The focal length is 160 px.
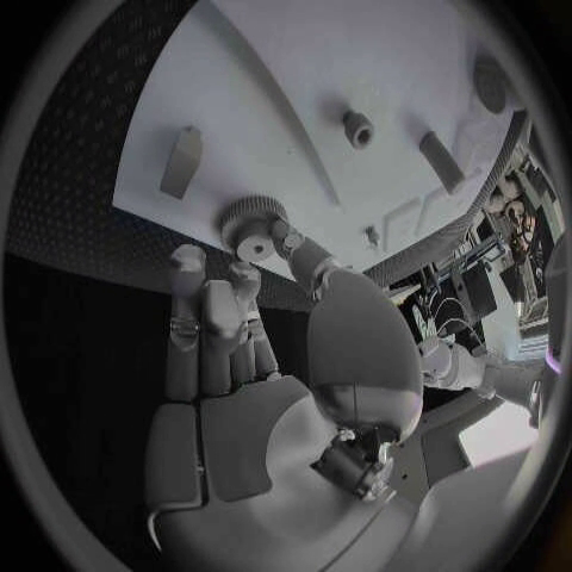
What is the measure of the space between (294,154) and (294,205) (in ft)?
0.136

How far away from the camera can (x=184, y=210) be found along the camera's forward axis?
4.00 inches

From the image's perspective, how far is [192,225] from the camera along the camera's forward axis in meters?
0.117

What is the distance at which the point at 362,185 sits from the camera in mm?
110

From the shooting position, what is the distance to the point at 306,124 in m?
0.065

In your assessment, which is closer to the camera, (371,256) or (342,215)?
(342,215)

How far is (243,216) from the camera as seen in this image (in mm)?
111

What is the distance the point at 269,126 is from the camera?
0.071m

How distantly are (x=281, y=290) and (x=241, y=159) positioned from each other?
0.236 m

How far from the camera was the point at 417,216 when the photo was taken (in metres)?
0.170

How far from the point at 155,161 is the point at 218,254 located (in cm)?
10.1

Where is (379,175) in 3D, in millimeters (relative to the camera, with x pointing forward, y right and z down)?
(104, 79, -71)

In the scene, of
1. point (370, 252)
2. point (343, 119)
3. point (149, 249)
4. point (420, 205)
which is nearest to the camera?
point (343, 119)

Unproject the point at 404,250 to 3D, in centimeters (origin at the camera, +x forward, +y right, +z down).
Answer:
(30.1, 28.1, -6.4)

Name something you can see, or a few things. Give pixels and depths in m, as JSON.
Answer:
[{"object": "gear", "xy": [250, 225], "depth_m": 0.118}, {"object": "short peg", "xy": [358, 125], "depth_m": 0.055}]

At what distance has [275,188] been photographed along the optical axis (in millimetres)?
110

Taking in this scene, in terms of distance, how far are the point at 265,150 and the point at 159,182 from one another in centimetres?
7.1

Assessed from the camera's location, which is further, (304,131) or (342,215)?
(342,215)
